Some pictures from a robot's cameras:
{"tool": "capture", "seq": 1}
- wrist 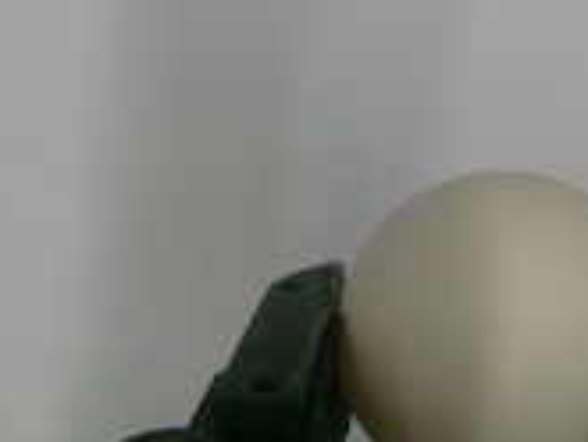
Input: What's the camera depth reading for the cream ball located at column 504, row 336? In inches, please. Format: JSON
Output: {"result_in": 2.8}
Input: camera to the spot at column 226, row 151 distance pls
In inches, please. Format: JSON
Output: {"result_in": 11.3}
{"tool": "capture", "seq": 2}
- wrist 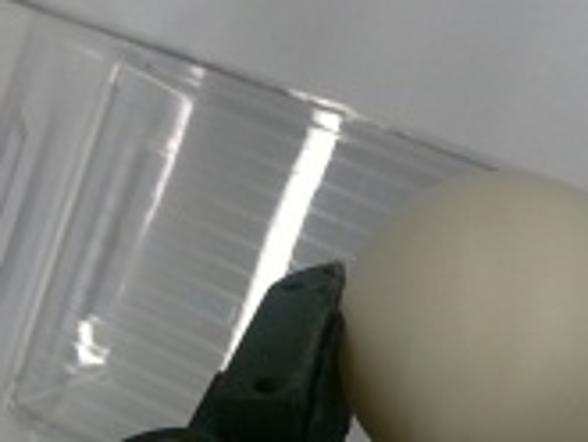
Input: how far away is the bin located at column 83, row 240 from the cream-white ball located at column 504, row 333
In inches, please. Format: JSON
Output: {"result_in": 11.0}
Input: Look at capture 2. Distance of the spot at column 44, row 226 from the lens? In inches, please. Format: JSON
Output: {"result_in": 13.3}
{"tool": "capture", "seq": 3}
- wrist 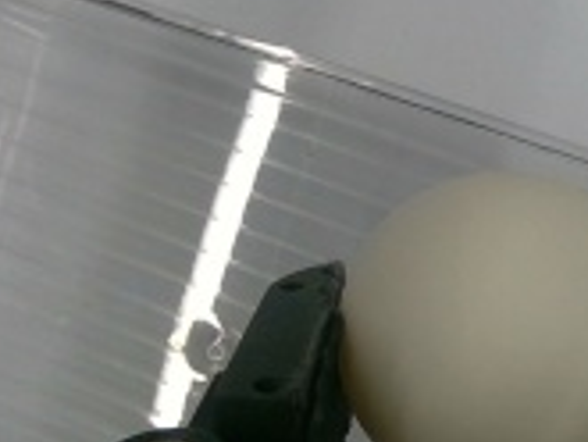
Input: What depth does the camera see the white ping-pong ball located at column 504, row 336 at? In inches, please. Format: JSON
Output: {"result_in": 2.8}
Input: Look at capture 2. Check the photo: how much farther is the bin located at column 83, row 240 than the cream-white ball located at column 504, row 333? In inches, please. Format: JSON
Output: {"result_in": 10.2}
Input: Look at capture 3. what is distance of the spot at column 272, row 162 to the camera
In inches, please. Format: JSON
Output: {"result_in": 9.1}
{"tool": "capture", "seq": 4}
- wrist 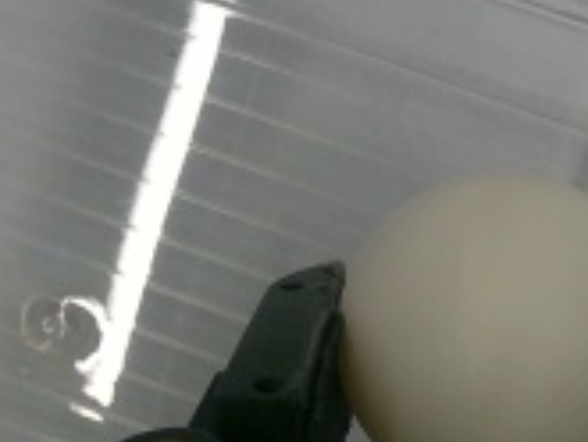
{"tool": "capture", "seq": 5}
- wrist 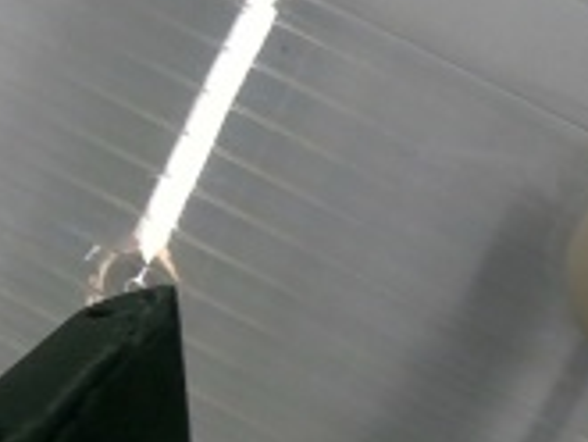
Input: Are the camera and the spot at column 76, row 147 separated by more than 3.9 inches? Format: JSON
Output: {"result": true}
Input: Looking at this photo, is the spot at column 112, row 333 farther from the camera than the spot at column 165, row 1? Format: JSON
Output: {"result": false}
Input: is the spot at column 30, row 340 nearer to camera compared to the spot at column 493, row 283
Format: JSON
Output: {"result": false}
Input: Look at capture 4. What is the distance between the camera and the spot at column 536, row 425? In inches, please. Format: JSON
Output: {"result_in": 2.8}
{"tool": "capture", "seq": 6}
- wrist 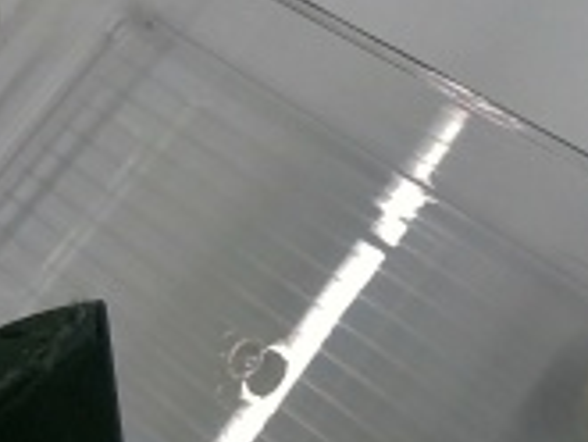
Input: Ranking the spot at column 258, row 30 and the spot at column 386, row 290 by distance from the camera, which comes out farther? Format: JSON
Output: {"result": "spot at column 258, row 30"}
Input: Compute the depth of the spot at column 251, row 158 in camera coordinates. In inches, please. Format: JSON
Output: {"result_in": 10.9}
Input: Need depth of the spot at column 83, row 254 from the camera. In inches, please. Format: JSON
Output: {"result_in": 11.2}
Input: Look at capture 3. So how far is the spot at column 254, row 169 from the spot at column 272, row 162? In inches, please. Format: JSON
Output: {"result_in": 0.2}
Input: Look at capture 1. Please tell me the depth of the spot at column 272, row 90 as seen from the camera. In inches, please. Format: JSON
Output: {"result_in": 11.0}
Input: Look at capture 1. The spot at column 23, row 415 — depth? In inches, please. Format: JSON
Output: {"result_in": 12.6}
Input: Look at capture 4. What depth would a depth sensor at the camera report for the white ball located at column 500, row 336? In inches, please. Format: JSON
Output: {"result_in": 2.8}
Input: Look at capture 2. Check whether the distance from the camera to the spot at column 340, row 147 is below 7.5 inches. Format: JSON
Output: {"result": false}
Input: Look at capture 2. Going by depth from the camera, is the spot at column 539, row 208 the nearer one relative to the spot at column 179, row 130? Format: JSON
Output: {"result": true}
